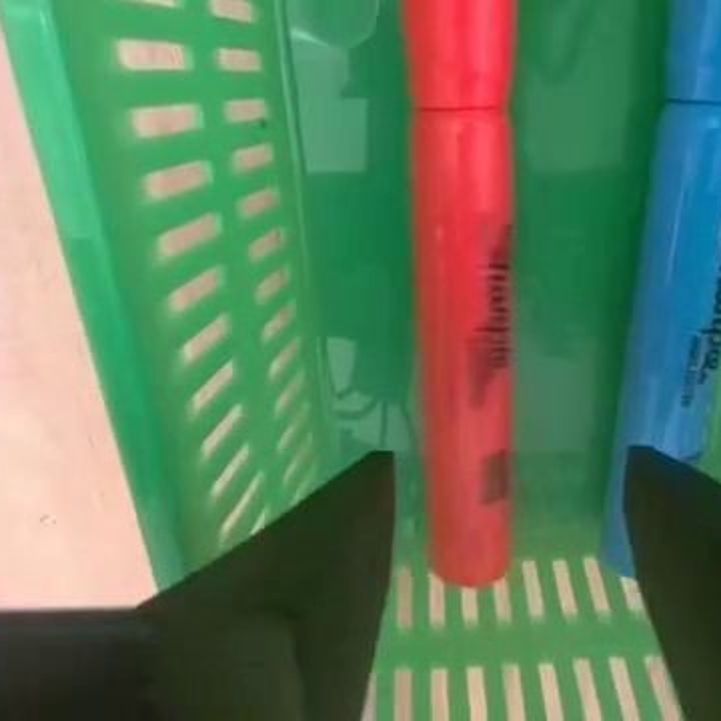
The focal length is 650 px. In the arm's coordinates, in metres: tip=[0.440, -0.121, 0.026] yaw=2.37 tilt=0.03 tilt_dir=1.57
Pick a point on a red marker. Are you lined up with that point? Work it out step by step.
Red marker: at (459, 31)
Going straight down, the gripper lands at: (509, 452)
Gap right in the picture ≈ -0.010 m
Gap up in the picture ≈ 0.067 m
Picture right, in the arm's axes = (cos(yaw), sin(yaw)) = (cos(2.37), sin(2.37)) = (-0.717, 0.697)
Picture up, in the arm's axes = (-sin(yaw), cos(yaw)) = (-0.697, -0.717)
Move = gap right · picture right + gap up · picture up = -0.010 · (-0.717, 0.697) + 0.067 · (-0.697, -0.717) = (-0.040, -0.055) m
Goal = tip + move = (0.440, -0.121) + (-0.040, -0.055) = (0.400, -0.176) m
Distance to move = √((-0.040)² + (-0.055)²) = 0.068 m
Lined up (within 0.02 m)? 0.068 ≥ 0.02, so no
